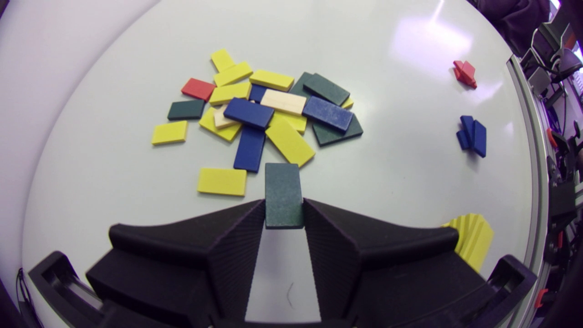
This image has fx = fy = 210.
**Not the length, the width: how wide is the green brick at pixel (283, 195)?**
I'd estimate 2.3 centimeters.

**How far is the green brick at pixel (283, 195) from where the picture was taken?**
Roughly 12.9 centimeters.

